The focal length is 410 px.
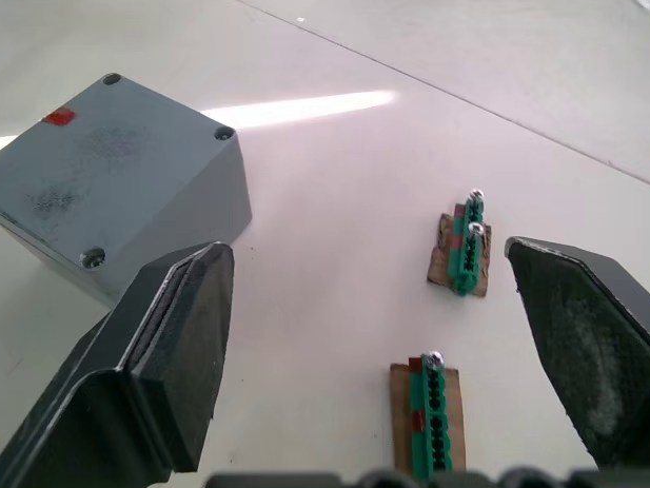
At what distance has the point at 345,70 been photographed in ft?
0.879

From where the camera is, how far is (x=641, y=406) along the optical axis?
60 millimetres

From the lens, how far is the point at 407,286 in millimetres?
188

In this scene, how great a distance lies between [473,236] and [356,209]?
0.058 meters

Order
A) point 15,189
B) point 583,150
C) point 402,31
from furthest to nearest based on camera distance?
point 402,31, point 583,150, point 15,189

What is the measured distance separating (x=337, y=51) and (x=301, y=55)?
2.5cm

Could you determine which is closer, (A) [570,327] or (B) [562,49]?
(A) [570,327]

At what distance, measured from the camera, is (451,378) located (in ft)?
0.517

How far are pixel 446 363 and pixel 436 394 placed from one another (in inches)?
0.86

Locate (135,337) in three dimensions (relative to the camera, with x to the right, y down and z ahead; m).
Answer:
(-0.028, 0.014, 0.061)

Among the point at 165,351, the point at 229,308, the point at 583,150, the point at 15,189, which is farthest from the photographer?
the point at 583,150

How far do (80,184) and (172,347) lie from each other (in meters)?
0.109

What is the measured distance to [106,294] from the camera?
0.147 m

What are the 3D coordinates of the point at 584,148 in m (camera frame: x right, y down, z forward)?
(0.151, -0.056, 0.237)

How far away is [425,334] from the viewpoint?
17.5 centimetres

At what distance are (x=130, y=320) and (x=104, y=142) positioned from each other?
0.387 ft

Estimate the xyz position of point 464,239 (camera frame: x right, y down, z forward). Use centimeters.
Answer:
(6.3, -0.2, 18.5)

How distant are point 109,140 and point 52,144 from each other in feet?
0.067

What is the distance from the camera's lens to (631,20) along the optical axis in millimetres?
310

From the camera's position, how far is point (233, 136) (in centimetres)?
16.0

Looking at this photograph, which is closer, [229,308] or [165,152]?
[229,308]

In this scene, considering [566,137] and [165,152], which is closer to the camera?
[165,152]

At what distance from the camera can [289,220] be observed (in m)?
0.203
